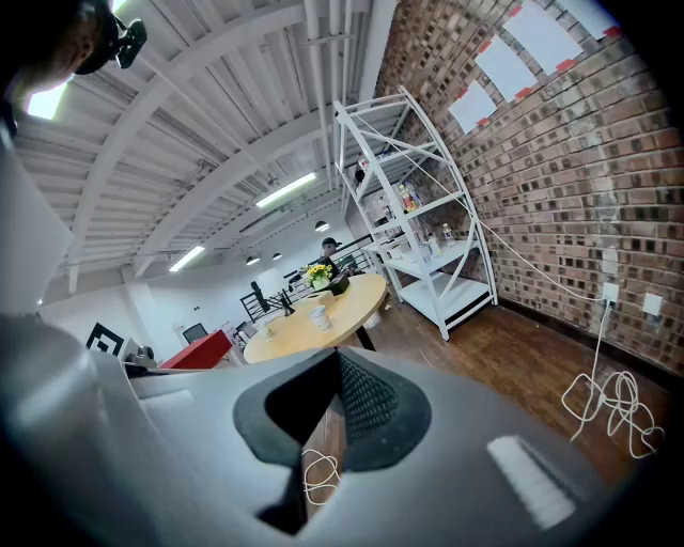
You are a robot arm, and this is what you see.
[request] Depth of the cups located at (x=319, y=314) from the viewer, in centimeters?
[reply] 59.6 centimeters
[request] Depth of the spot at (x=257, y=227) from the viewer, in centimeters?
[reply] 382.1 centimeters
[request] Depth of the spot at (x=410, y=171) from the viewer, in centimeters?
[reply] 135.4 centimeters
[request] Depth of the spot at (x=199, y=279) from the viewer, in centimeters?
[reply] 371.6 centimeters
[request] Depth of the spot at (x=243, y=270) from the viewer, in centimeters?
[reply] 431.4 centimeters
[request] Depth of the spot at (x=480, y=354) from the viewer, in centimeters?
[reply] 73.9 centimeters
